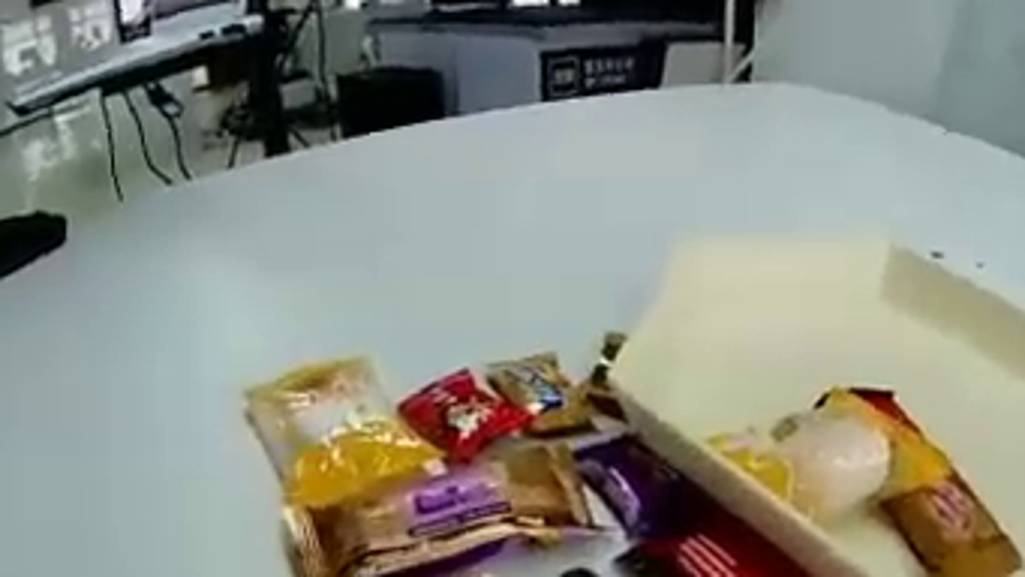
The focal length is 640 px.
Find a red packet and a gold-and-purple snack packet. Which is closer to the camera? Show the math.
Red packet: pixel (455, 413), depth ≈ 21.0 cm
Gold-and-purple snack packet: pixel (368, 548), depth ≈ 16.0 cm
Compare the depths: 16.0 < 21.0
Closer: gold-and-purple snack packet
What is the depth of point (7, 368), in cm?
28.0
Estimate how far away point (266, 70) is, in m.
0.723
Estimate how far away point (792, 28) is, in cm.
197.8
